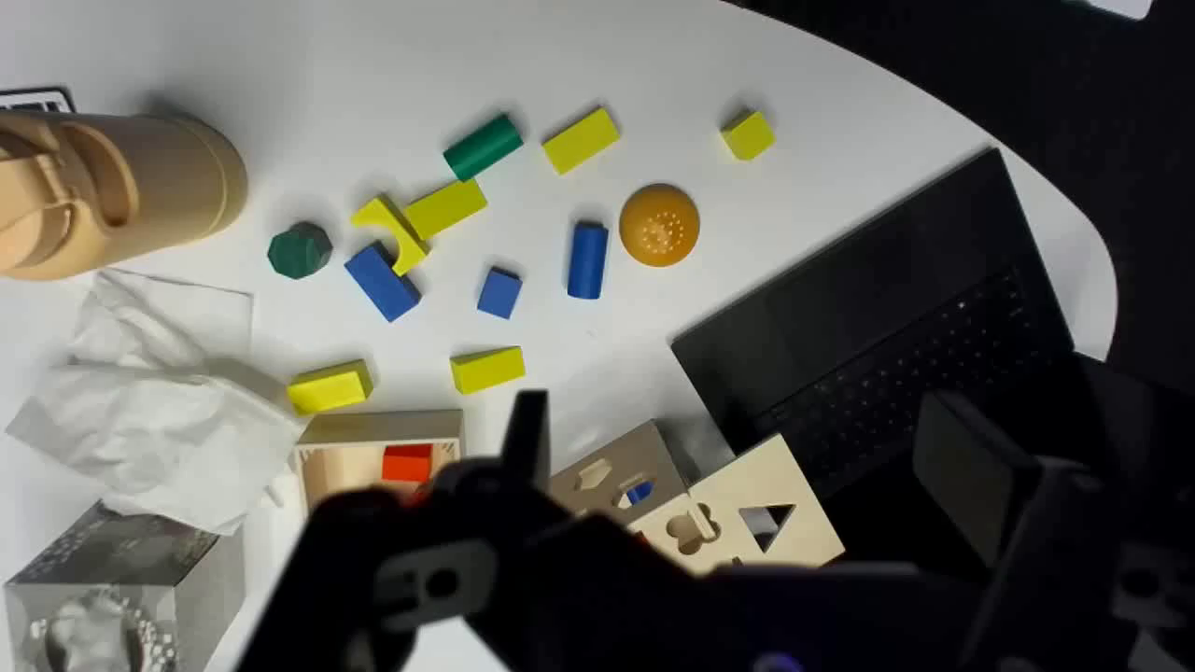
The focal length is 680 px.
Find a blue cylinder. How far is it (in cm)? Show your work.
Position in the image: (586, 267)
Edges: (583, 297), (592, 222)
Size in pixels = sqrt((592 - 583)^2 + (297 - 222)^2) = 76 px
True size: about 6.4 cm
Depth = focal length * true size / size in pixels = 680 * 6.4 / 76 = 57.3 cm
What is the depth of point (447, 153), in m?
0.550
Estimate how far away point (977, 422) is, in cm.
13.8
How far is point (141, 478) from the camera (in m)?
0.559
